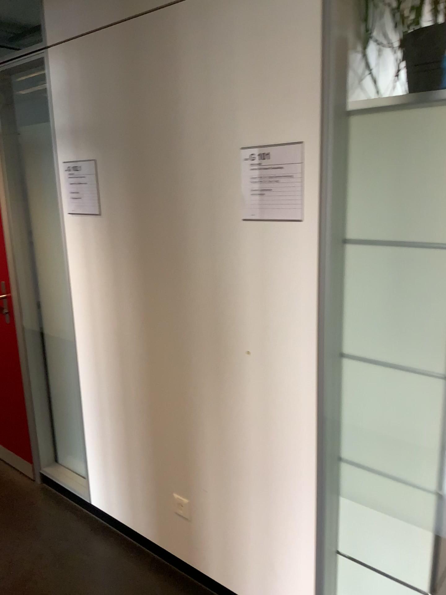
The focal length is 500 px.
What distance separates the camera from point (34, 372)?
2.66 meters

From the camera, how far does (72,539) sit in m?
2.31

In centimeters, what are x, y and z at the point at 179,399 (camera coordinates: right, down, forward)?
(-16, 41, 189)

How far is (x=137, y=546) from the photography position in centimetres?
223

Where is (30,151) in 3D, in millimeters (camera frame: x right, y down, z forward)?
(-920, -671, 2379)

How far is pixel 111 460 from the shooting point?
2.28 m

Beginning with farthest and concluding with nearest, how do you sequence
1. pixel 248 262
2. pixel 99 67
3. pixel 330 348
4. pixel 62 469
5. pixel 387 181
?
1. pixel 62 469
2. pixel 99 67
3. pixel 248 262
4. pixel 330 348
5. pixel 387 181

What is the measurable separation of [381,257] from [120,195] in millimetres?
1004

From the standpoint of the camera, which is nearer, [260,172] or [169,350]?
[260,172]

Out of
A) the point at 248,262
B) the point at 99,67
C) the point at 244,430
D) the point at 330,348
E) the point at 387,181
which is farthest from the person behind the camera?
the point at 99,67

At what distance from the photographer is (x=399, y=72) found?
1.62 meters

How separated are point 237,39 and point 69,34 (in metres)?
0.84

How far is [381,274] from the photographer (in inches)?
54.5

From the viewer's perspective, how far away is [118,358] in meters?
2.09

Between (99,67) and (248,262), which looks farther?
(99,67)

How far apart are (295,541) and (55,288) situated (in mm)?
1613

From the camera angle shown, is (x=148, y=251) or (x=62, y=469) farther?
(x=62, y=469)

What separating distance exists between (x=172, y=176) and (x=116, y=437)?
1204mm

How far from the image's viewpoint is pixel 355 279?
142 cm

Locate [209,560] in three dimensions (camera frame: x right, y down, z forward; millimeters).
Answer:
(-51, 1053, 1941)

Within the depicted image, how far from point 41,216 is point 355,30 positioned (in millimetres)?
1666

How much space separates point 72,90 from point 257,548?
6.13 ft

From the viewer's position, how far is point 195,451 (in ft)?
6.18
